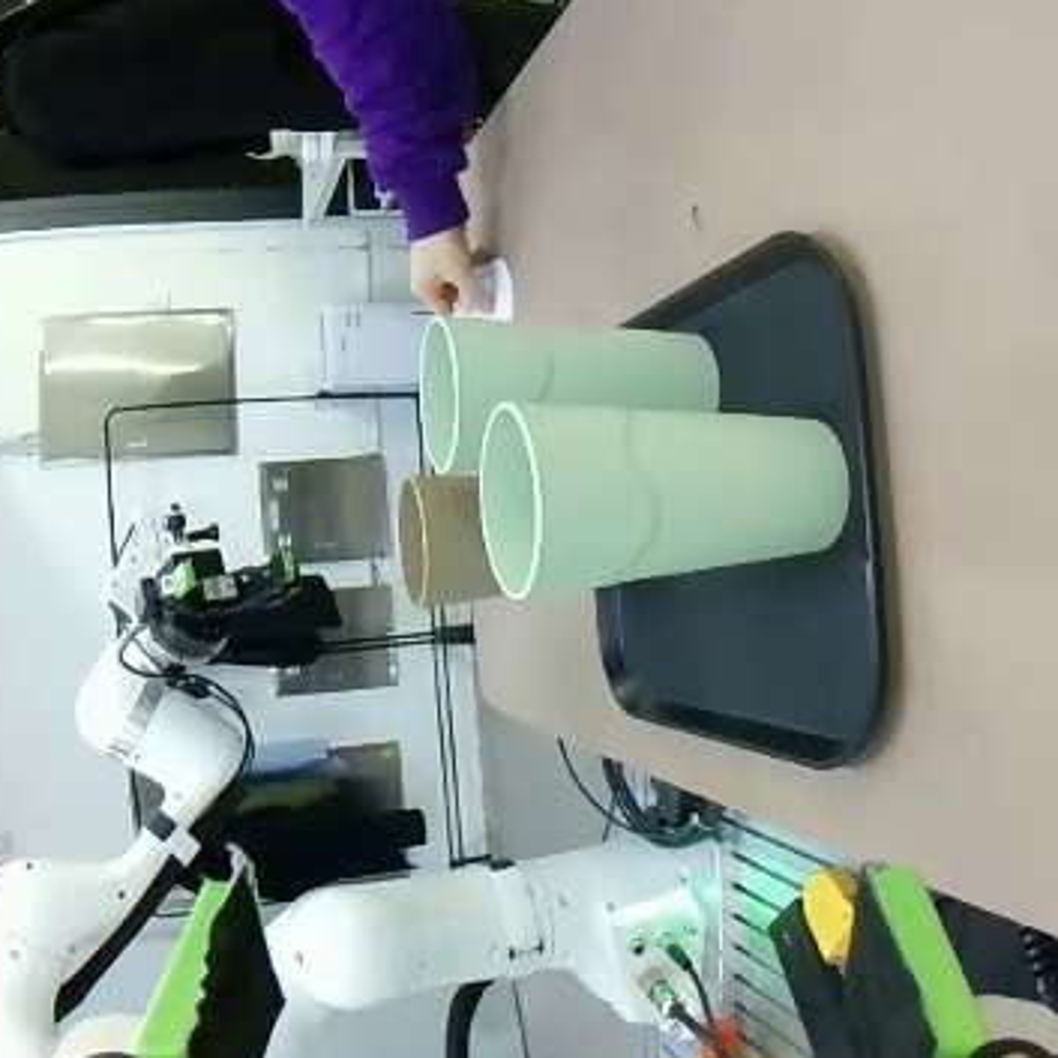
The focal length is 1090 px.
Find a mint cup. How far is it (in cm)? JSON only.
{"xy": [600, 493], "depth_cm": 44.5}
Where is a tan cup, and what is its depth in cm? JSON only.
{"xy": [442, 523], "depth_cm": 66.8}
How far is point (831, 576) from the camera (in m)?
0.512
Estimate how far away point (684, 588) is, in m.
0.671
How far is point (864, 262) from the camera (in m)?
0.466
